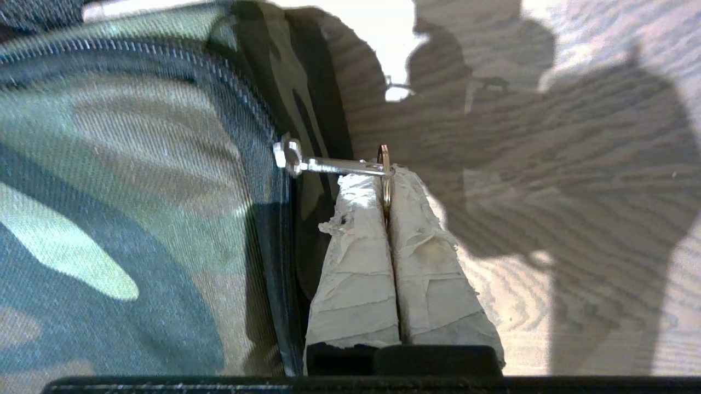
Which is closest to the camera between pixel column 569, row 27 and pixel column 563, row 263? pixel column 569, row 27
Next: pixel column 564, row 243 or pixel column 376, row 71, which is closer to the camera? pixel column 376, row 71
How far away does pixel column 420, row 118 sit from the point where this was shot? Give it in cm. A rough figure will do. 25 cm
